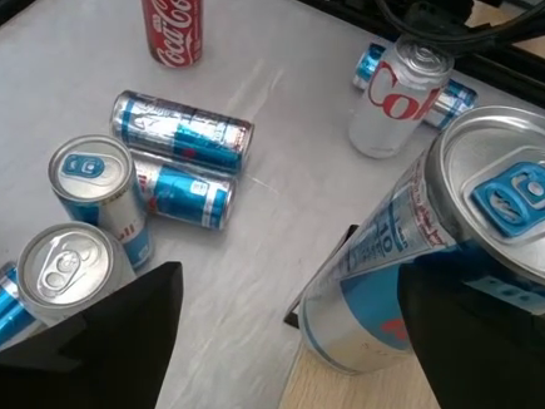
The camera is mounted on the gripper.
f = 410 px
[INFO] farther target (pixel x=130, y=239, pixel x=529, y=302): pixel x=130, y=239
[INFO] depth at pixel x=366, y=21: 22 inches
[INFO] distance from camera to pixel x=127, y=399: 3 inches
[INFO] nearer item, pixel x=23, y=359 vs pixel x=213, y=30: pixel x=23, y=359
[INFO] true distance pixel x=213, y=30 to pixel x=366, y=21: 8 inches
